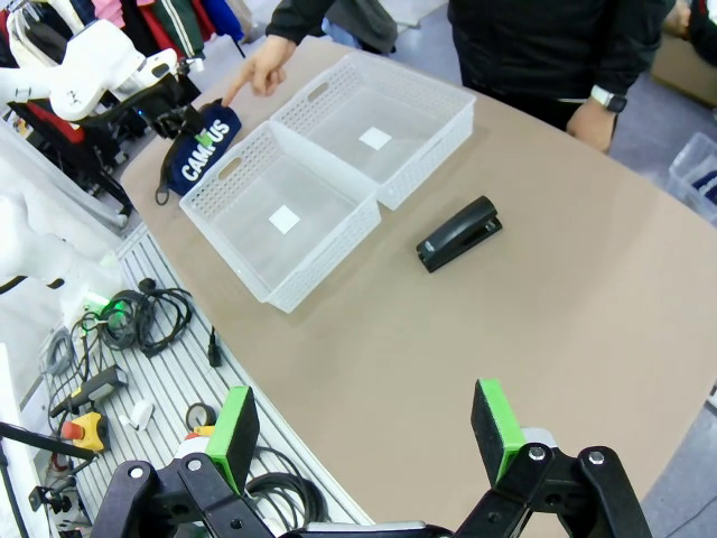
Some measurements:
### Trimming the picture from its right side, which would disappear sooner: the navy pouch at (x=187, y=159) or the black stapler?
the black stapler

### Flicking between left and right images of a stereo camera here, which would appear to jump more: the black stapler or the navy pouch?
the black stapler

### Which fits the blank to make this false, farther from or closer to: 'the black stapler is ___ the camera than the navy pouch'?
farther from

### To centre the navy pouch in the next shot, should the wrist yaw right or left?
left

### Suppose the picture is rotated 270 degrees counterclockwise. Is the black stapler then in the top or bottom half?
bottom

